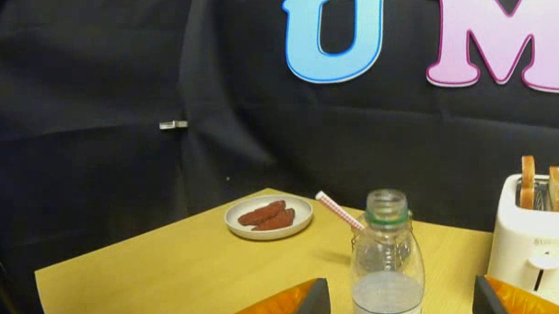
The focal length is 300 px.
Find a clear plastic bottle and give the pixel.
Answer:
(387,286)

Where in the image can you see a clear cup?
(359, 242)

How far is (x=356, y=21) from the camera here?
24.79 inches

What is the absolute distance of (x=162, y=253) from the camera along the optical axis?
1.812ft

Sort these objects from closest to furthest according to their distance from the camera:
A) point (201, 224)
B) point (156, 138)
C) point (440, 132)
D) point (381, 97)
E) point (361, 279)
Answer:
point (361, 279), point (440, 132), point (381, 97), point (201, 224), point (156, 138)

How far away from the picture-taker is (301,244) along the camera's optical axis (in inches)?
21.35

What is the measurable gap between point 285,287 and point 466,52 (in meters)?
0.58

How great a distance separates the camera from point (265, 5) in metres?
0.84

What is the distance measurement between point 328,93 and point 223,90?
18.18 inches

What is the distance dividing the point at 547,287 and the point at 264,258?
1.454 ft

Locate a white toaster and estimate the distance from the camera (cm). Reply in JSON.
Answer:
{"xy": [543, 250], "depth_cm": 18.0}

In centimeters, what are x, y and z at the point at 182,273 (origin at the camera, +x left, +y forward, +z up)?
(19.1, 48.0, -22.1)

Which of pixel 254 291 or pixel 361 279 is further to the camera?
pixel 254 291

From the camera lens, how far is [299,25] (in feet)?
2.46

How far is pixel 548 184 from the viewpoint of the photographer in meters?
0.28

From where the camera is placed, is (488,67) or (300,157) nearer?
(488,67)

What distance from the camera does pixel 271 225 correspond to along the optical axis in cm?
62.5

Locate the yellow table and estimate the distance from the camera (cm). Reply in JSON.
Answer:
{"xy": [175, 268], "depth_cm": 49.9}

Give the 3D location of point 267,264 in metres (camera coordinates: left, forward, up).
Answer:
(0.033, 0.495, -0.207)

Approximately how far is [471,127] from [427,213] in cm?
24.5

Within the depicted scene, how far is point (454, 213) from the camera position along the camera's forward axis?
21.78 inches

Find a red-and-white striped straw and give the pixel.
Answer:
[338,210]
